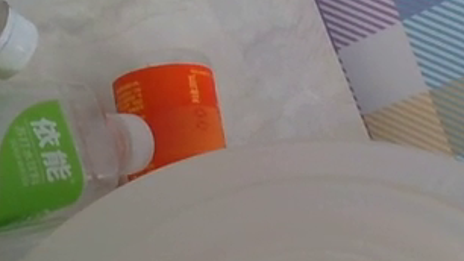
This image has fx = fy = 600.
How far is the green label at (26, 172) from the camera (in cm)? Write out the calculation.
True size ≈ 3.7 cm
Opposite edges: (11, 125), (41, 214)
Size in the image = √((41 - 11)² + (214 - 125)²) = 94 px
Depth = focal length × true size / size in the image = 600 × 3.7 / 94 = 23.6 cm
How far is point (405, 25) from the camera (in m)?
0.708
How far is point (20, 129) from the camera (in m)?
0.228
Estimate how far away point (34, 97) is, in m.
0.240
